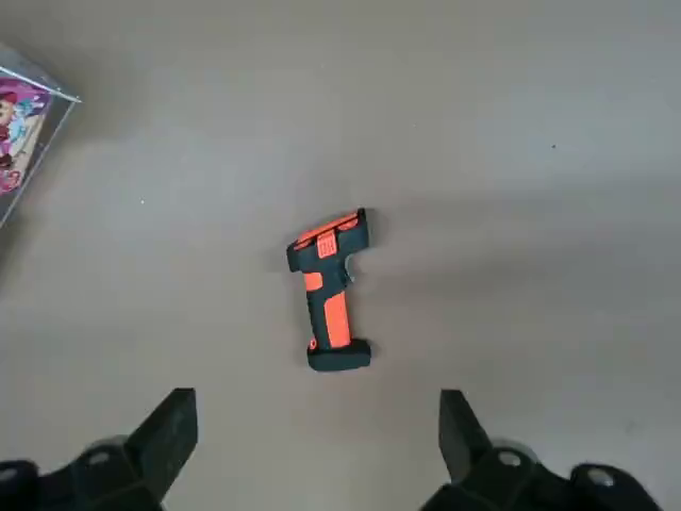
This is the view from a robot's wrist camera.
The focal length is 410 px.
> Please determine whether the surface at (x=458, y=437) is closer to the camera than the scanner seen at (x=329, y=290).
Yes
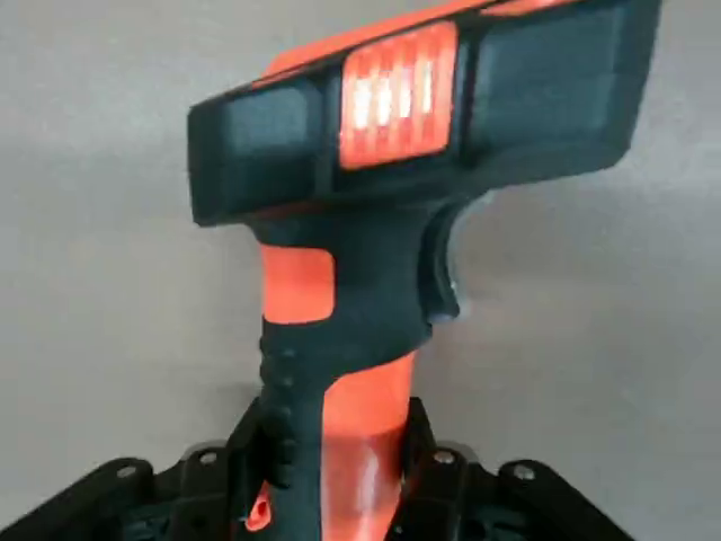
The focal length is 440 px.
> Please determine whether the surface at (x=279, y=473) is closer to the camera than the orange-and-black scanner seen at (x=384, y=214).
No
